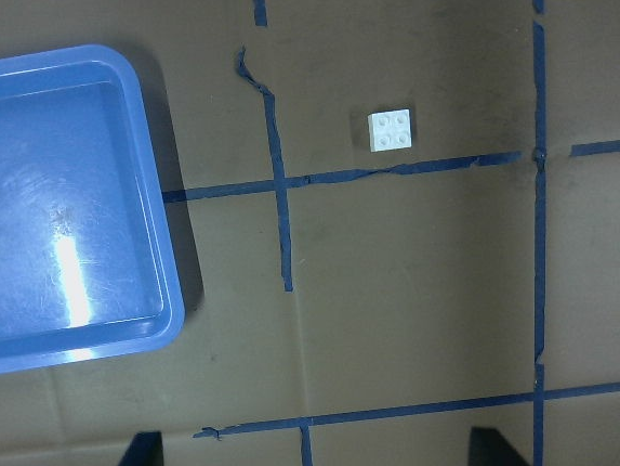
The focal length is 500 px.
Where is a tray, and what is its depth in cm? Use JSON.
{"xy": [35, 204], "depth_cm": 45.8}
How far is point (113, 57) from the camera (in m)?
0.405
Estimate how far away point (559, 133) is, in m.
0.449
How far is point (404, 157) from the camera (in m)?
0.452
